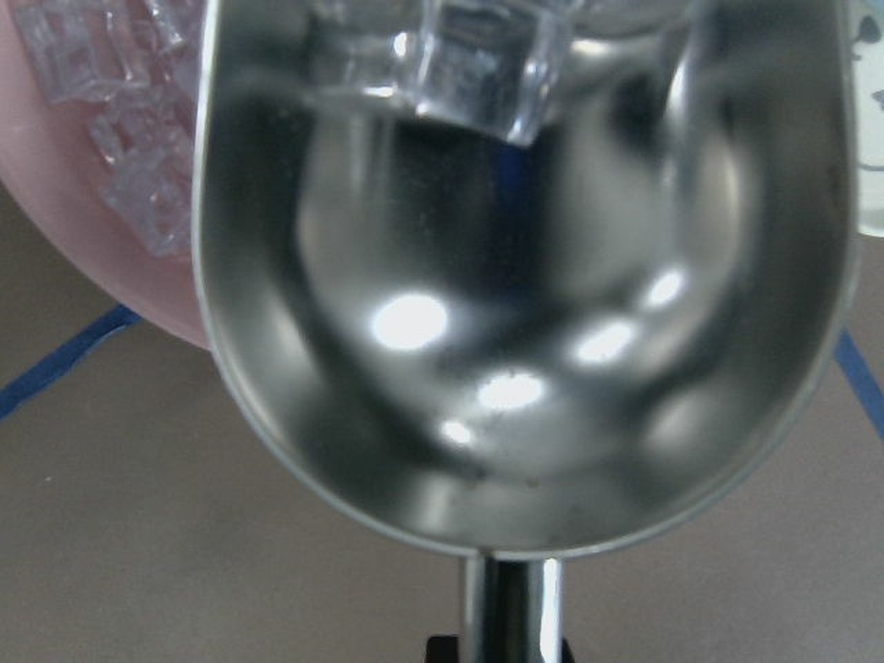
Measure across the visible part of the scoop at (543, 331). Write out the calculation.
True size ≈ 11.0 cm
Endpoints: (209, 331), (837, 331)
Size in the image = 837 - 209 = 628 px
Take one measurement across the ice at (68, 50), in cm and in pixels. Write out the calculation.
True size ≈ 2.5 cm
Endpoints: (34, 62), (130, 31)
Size in the image = √((130 - 34)² + (62 - 31)²) = 101 px
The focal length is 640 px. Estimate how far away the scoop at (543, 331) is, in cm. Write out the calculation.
Depth = focal length · true size / size in the image = 640 · 11.0 / 628 = 11.2 cm
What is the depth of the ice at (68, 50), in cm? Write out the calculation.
Depth = focal length · true size / size in the image = 640 · 2.5 / 101 = 15.8 cm
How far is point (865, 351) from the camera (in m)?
0.27
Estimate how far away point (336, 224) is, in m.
0.12
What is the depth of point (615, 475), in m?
0.11
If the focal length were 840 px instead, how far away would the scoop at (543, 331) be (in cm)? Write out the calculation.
Depth = focal length · true size / size in the image = 840 · 11.0 / 628 = 14.7 cm
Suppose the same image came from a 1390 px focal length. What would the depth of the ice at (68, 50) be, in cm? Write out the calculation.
Depth = focal length · true size / size in the image = 1390 · 2.5 / 101 = 34.4 cm
